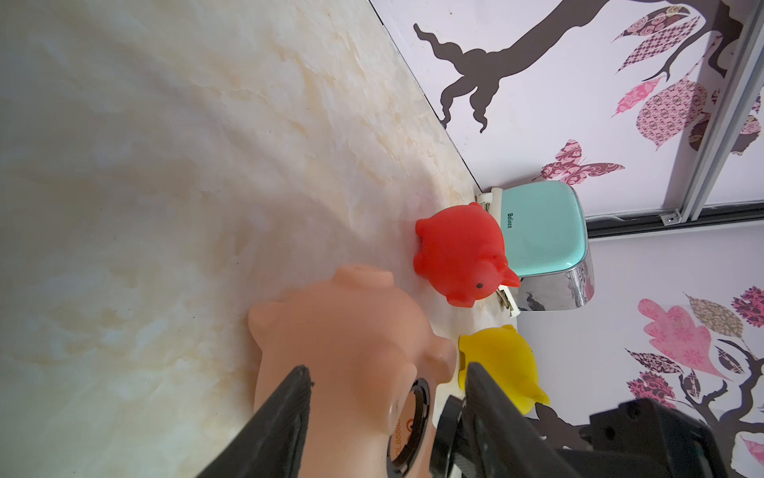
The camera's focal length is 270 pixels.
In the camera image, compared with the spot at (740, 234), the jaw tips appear lower.
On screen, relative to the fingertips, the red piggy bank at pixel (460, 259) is higher.
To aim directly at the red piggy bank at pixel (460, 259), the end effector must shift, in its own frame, down.
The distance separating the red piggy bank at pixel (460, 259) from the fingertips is 9 inches.
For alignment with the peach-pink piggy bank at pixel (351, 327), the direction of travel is left.
